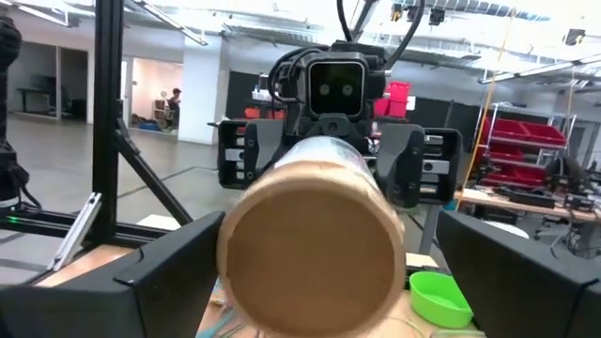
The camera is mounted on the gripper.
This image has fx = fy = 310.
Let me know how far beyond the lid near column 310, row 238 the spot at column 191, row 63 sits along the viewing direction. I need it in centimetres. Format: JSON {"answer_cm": 500.8}
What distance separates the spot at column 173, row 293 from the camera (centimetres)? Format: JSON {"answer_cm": 7.2}
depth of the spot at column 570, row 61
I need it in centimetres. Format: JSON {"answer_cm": 413.8}
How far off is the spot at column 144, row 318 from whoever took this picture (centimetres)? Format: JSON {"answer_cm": 6.1}
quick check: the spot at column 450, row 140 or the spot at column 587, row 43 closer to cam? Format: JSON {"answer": "spot at column 450, row 140"}
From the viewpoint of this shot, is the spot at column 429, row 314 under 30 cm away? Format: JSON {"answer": false}
